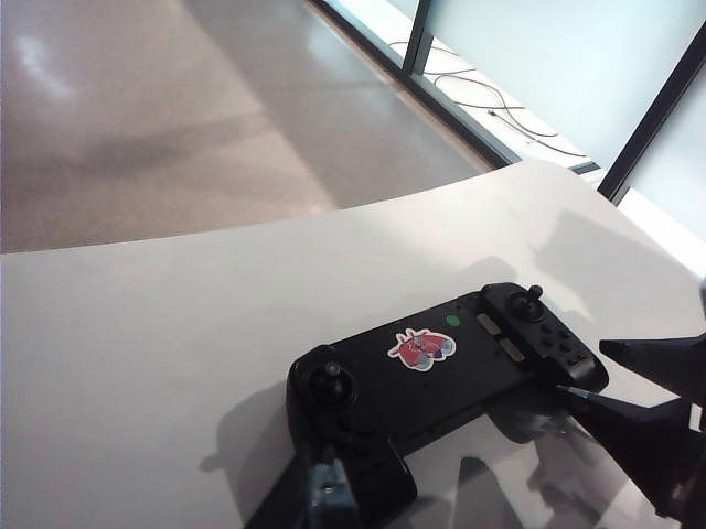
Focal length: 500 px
1. Along the approach direction, how far must the gripper still advance to reach the cartoon sticker?
~21.7 cm
2. Would a move to the left bring the gripper in line with the cartoon sticker?
No
